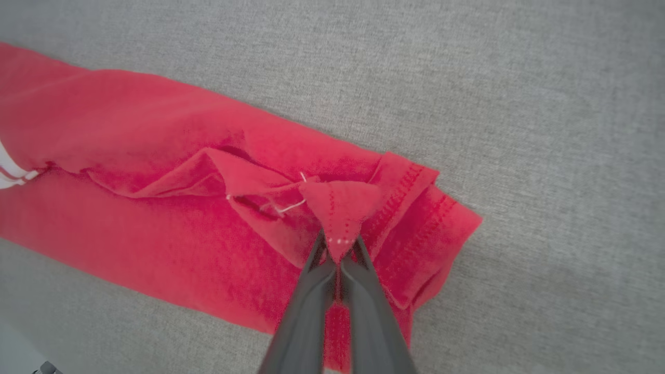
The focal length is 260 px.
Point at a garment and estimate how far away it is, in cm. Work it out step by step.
Location: (178, 195)
Endpoints: (182, 305), (249, 106)
Size in pixels = √((249 − 182)² + (305 − 106)²) = 210 px
Real size ≈ 11.5 cm
Depth = focal length × real size / size in pixels = 260 × 11.5 / 210 = 14.2 cm
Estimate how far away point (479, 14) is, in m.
0.14
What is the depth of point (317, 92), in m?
0.15
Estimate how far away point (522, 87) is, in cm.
12.7
